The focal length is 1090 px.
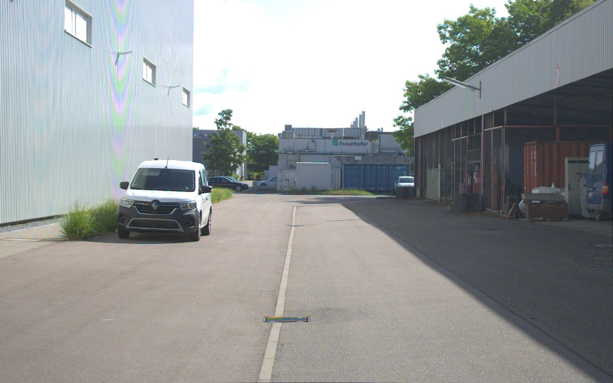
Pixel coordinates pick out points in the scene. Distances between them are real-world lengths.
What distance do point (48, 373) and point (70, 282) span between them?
22.4 ft

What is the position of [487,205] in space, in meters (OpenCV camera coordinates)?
(7.24, 0.71, 43.37)

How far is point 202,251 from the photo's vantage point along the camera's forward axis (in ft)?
69.9

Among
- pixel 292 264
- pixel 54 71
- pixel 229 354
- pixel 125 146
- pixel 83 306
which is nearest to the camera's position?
pixel 229 354

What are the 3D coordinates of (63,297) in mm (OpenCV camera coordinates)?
(-2907, 1323, 13191)

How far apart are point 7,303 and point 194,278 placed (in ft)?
14.1

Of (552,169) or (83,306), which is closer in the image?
(83,306)

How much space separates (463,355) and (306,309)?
401 centimetres

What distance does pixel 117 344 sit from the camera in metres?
9.90

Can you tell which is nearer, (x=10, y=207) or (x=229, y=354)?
(x=229, y=354)

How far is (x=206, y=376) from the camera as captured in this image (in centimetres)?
853

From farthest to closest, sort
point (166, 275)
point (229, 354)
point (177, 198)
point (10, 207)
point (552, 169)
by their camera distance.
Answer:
point (552, 169), point (10, 207), point (177, 198), point (166, 275), point (229, 354)

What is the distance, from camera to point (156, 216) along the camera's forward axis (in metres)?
23.6

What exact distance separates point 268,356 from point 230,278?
6933 mm

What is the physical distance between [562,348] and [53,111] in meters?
22.7

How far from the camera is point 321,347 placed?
10062mm

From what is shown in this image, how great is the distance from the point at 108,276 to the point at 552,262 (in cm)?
751

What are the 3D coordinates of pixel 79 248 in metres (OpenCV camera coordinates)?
(-4.33, 1.16, 21.09)

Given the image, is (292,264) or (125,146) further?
(125,146)

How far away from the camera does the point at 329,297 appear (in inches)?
560

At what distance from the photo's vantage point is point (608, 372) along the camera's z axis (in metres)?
8.35

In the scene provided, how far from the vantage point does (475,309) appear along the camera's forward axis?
12.3m

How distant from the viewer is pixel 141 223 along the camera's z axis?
23.7 metres
